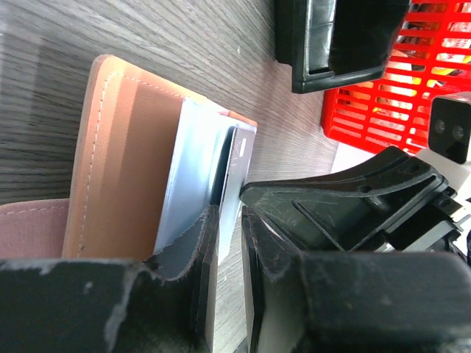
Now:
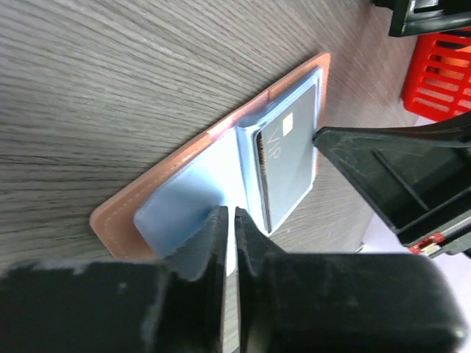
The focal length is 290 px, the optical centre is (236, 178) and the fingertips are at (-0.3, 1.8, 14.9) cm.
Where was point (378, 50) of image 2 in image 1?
[290, 95]
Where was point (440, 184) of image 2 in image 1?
[352, 229]
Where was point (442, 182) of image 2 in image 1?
[354, 226]
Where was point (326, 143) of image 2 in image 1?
[251, 199]
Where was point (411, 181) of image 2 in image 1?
[329, 225]
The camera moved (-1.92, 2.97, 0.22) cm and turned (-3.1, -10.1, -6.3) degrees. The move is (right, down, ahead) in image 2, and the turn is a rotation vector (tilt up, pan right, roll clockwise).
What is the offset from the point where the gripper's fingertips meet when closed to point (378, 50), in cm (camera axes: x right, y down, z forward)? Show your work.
Match in image 1: (290, 95)
Lens distortion: small
With the camera's turn undone = (290, 95) rotated by (3.1, 10.1, 6.3) degrees = (357, 83)
Disparity in y = 83 - 50 = 33 px
Pixels from centre = 83 - 178 = -95 px
Depth = (focal length * move down - pixels from centre * move ahead) / disparity = (290 * 2.97 - (-95) * 0.22) / 33 = (861.3 - (-20.9)) / 33 = 882.2 / 33 = 26.7 cm
Right of the camera ≈ 13.3 cm
Down from the camera ≈ -11.9 cm
Offset = (right, down, depth) - fingertips = (13.3, -11.9, 26.7) - (-0.3, 1.8, 14.9) = (13.6, -13.7, 11.8) cm
Between the fingers? no
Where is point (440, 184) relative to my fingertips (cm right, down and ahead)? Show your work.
Match in image 1: (352, 229)
Lens distortion: small
With the camera's turn undone = (352, 229) rotated by (3.1, 10.1, 6.3) degrees = (409, 233)
Disparity in y = 233 - 184 = 49 px
Pixels from centre = 233 - 178 = 55 px
Depth = (focal length * move down - pixels from centre * move ahead) / disparity = (290 * 2.97 - 55 * 0.22) / 49 = (861.3 - 12.1) / 49 = 849.2 / 49 = 17.3 cm
Right of the camera ≈ 12.4 cm
Down from the camera ≈ 0.4 cm
Offset = (right, down, depth) - fingertips = (12.4, 0.4, 17.3) - (-0.3, 1.8, 14.9) = (12.7, -1.4, 2.4) cm
Between the fingers? no
